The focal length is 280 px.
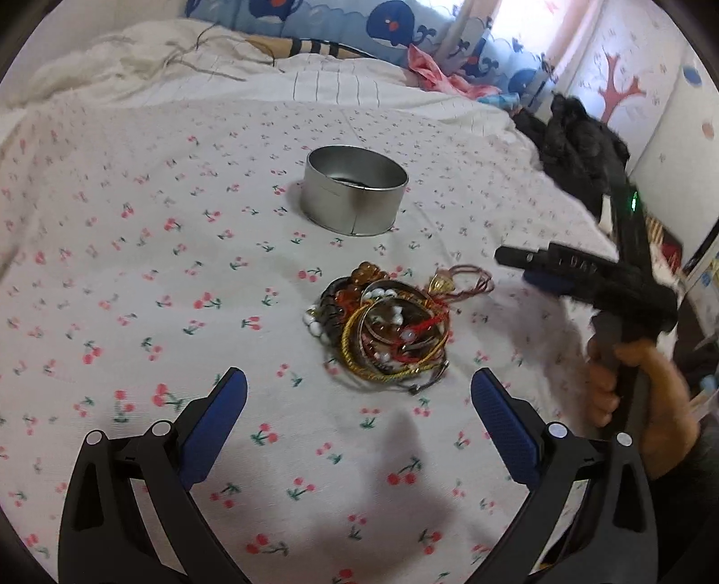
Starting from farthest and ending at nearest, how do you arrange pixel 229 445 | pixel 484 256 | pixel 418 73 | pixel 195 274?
pixel 418 73, pixel 484 256, pixel 195 274, pixel 229 445

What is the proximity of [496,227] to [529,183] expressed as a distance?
33.1 centimetres

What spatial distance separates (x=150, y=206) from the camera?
190 millimetres

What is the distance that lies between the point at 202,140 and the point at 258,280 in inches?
9.21

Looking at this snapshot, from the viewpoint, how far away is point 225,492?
0.091 meters

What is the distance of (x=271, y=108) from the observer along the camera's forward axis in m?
0.384

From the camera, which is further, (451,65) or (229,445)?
(451,65)

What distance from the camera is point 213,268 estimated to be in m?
0.176

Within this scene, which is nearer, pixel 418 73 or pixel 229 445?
pixel 229 445

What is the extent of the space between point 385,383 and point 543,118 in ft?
5.858

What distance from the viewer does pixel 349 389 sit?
0.487 ft

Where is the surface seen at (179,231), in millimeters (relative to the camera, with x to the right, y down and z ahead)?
(-144, -49, 186)

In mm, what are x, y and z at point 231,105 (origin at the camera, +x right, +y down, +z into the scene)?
(-227, -333, 375)

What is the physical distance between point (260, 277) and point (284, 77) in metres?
0.601

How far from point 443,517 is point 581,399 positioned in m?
0.175

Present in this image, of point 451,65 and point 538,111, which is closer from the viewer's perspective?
point 451,65

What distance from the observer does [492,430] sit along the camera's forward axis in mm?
83

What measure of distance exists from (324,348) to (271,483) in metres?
0.083

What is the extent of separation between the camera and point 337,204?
225mm

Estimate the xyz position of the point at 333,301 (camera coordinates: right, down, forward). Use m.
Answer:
(-0.016, 0.006, 0.176)

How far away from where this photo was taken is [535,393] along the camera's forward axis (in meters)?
0.175

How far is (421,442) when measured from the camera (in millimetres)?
136

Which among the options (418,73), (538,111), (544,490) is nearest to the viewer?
(544,490)
